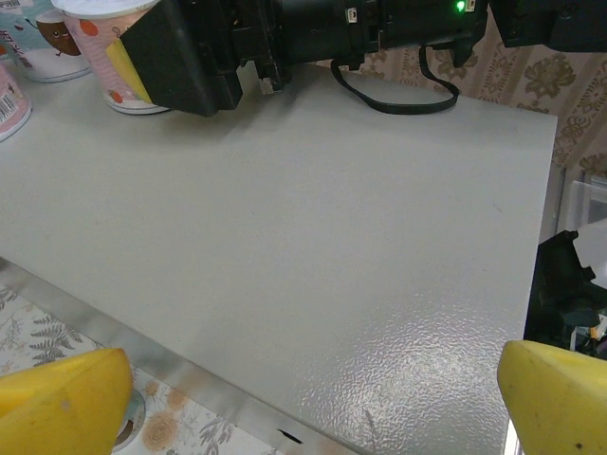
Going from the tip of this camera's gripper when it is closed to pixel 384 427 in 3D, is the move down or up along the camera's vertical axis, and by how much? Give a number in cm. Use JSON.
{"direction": "down", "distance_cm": 3.4}

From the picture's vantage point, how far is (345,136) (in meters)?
0.22

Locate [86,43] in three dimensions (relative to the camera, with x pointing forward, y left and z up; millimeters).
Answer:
(215, 130, 109)

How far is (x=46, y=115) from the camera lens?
0.815ft

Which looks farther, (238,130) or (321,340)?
(238,130)

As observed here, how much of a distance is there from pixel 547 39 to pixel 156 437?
0.52 meters

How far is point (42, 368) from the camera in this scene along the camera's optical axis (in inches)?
3.13

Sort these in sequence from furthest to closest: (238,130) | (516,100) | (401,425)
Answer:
1. (516,100)
2. (238,130)
3. (401,425)

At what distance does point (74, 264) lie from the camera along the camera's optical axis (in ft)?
0.57

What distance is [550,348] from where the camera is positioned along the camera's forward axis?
0.08m

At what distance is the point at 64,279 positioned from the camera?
0.554 ft

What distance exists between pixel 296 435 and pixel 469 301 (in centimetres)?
9.7

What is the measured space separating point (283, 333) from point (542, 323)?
436 millimetres

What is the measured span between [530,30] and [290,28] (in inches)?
4.69

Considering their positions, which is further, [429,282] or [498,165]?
[498,165]

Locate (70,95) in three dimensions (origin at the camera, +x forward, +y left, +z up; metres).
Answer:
(0.261, 0.169, 0.095)

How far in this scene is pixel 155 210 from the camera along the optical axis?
0.19 meters

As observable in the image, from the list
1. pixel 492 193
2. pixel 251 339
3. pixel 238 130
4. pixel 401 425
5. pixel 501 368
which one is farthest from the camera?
pixel 238 130

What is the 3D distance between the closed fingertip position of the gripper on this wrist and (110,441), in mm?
51

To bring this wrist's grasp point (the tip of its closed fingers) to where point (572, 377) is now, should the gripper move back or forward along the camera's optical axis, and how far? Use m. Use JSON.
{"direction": "back", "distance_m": 0.023}

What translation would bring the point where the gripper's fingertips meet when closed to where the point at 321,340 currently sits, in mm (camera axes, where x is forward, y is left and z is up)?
(50, -4, -10)

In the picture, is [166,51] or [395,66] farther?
[395,66]

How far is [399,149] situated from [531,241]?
0.08m

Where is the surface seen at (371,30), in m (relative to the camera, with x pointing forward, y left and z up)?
(0.198, -0.035, 0.106)

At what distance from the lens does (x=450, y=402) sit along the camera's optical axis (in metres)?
0.13

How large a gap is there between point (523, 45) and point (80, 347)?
595 mm

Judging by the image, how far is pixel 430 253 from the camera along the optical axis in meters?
0.16
